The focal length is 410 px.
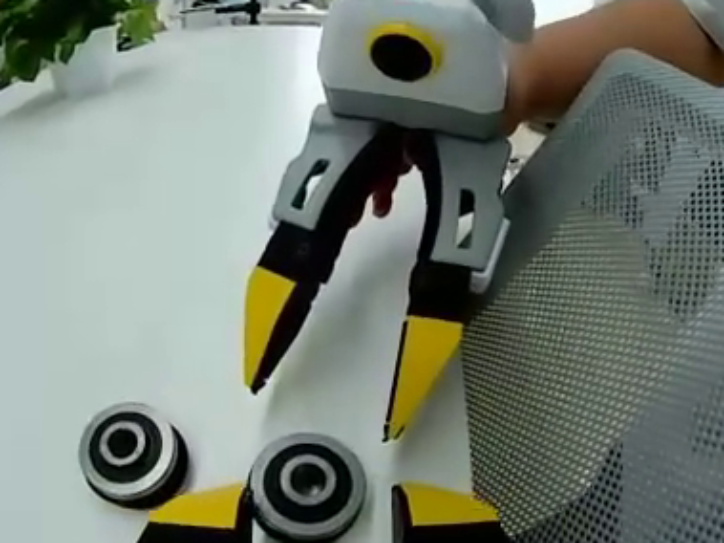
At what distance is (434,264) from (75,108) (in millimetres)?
673

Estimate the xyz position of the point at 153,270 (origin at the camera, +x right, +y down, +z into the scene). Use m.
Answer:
(-0.128, -0.002, 0.226)

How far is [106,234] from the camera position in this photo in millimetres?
251

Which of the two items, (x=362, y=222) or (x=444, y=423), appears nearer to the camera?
(x=444, y=423)

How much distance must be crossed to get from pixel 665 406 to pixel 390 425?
117 millimetres

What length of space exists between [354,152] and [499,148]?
6.4 cm

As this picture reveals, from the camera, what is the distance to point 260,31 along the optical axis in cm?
128.8

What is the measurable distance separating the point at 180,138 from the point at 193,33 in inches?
51.74

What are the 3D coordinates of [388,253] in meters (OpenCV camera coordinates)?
(0.018, -0.012, 0.267)

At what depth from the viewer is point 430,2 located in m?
0.114

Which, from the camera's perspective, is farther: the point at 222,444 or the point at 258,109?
the point at 258,109

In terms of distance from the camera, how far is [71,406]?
14.6 cm

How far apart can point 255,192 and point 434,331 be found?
8.55 inches

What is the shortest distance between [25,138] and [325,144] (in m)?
0.546

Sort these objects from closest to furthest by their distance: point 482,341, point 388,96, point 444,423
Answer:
point 388,96 → point 444,423 → point 482,341

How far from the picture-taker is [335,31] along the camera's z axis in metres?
0.130

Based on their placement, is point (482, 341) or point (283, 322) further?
point (482, 341)

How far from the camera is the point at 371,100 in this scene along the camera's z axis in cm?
15.7

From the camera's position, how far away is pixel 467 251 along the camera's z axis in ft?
0.503

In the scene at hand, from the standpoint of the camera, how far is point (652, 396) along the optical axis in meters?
0.132

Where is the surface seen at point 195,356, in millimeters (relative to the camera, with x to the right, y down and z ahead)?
(-81, 41, 182)

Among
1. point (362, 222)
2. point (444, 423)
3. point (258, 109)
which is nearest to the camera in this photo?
point (444, 423)

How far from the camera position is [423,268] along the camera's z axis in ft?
0.502
